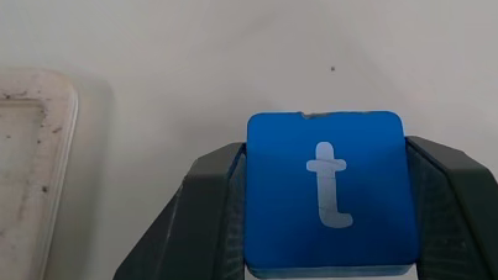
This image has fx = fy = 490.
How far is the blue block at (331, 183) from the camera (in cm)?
9.7
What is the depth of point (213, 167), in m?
0.083
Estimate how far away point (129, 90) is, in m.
0.128
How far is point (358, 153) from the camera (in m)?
0.096
